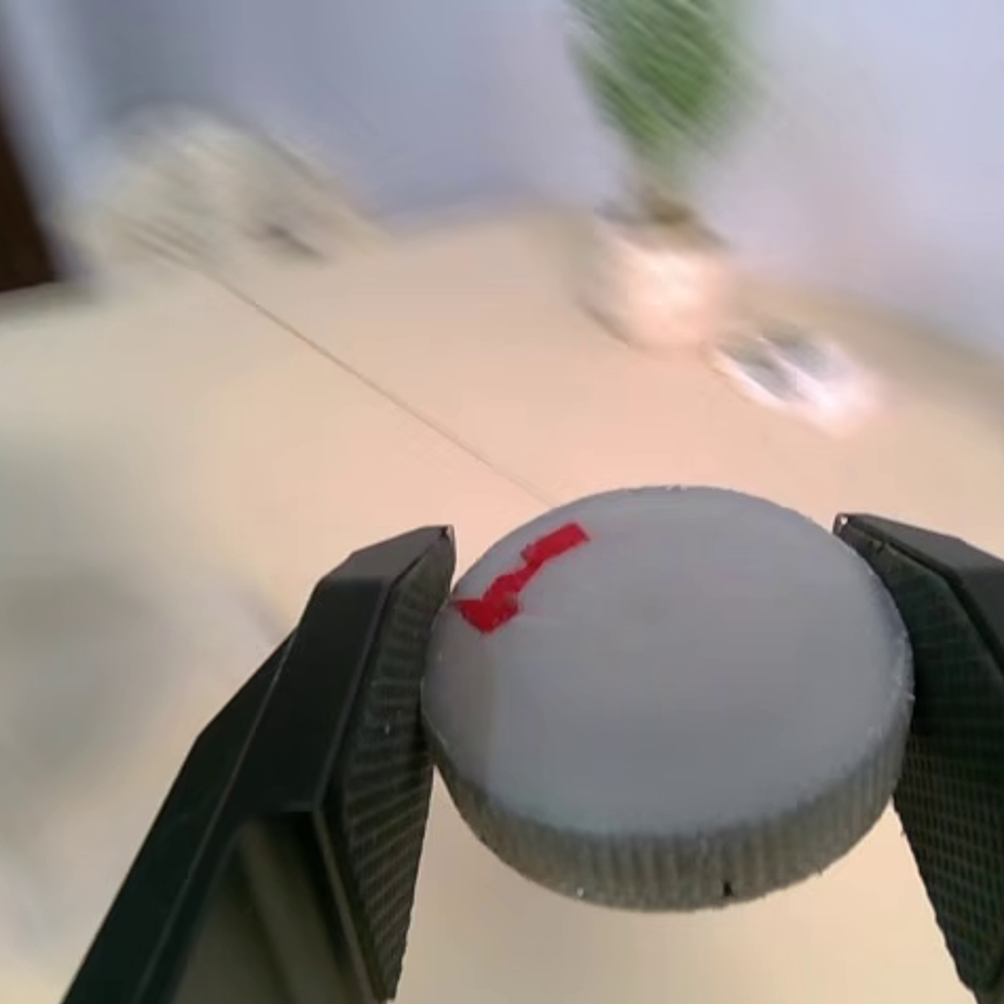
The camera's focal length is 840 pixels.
How wide does the lid at (671, 685) measure?
1) 4 cm
2) 7 cm
1)
